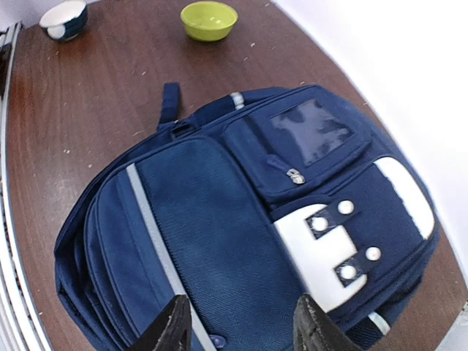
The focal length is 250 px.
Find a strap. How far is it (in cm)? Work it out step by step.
Position in the image: (170, 102)
Edges: (161, 104), (181, 107)
Size in the image = √((181 - 161)² + (107 - 104)²) = 20 px
True size ≈ 3.3 cm
Distance from the camera = focal length × true size / size in the image = 250 × 3.3 / 20 = 41.2 cm
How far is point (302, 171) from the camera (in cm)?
26.7
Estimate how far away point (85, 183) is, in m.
0.31
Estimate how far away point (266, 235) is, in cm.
22.7
